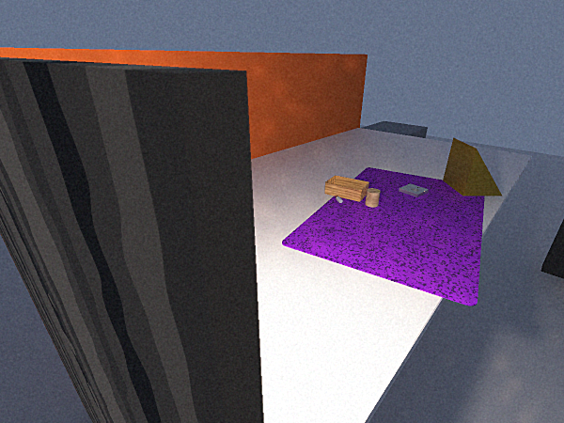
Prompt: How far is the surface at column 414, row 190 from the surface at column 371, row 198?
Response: 208 mm

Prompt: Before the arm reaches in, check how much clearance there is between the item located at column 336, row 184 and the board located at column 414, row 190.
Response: 107 mm

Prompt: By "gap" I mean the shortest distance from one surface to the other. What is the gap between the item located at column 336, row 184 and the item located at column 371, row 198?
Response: 17 mm

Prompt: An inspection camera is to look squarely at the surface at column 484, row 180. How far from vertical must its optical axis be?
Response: 90 deg

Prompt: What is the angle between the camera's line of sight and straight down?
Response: 64 deg

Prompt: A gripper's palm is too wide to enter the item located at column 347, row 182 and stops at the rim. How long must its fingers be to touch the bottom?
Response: 35 mm

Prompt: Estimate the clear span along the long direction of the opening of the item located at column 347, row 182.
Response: 116 mm

